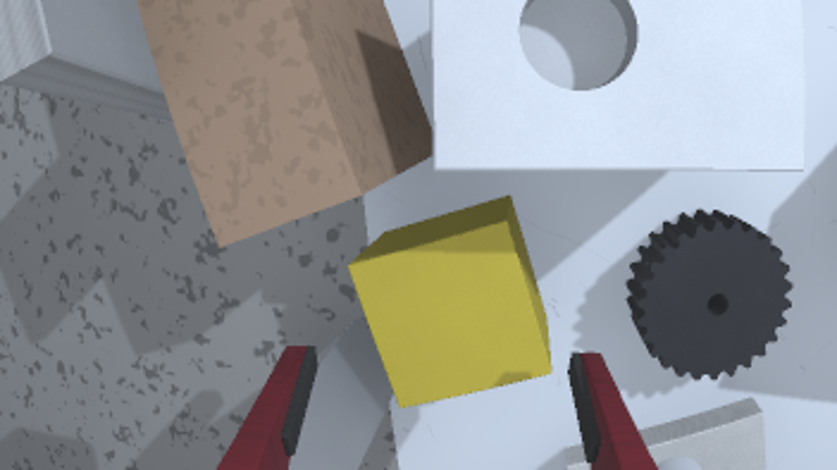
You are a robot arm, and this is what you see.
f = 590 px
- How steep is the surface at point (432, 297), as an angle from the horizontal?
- approximately 0 degrees
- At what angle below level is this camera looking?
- approximately 74 degrees
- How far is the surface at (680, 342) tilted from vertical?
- approximately 90 degrees
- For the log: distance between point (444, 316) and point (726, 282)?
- approximately 3.5 in
